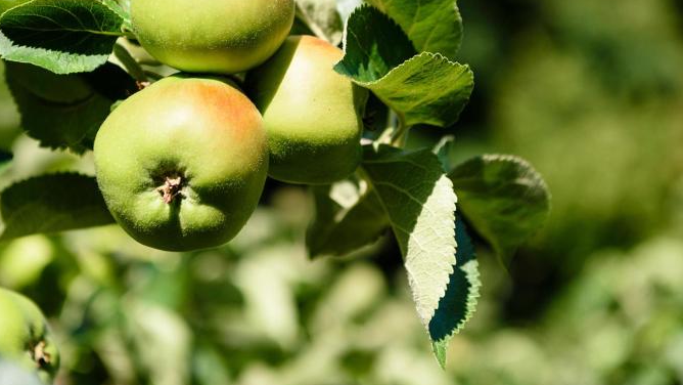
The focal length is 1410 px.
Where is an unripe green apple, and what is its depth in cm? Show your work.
Position in the image: (182, 163)
Edges: (135, 239), (231, 83)
Apparent size = sqrt((231 - 135)^2 + (239 - 83)^2) = 183 px
Actual size ≈ 7.0 cm
Distance = focal length * actual size / apparent size = 1410 * 7.0 / 183 = 53.9 cm
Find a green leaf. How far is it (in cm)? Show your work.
Position in the image: (418, 219)
Edges: (400, 150), (433, 315)
Apparent size = sqrt((433 - 400)^2 + (315 - 150)^2) = 168 px
Actual size ≈ 6.9 cm
Distance = focal length * actual size / apparent size = 1410 * 6.9 / 168 = 57.9 cm
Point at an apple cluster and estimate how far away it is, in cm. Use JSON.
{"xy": [217, 114], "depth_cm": 53.8}
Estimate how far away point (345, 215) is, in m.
0.667
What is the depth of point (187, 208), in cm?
54.0
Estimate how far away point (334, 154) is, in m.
0.570
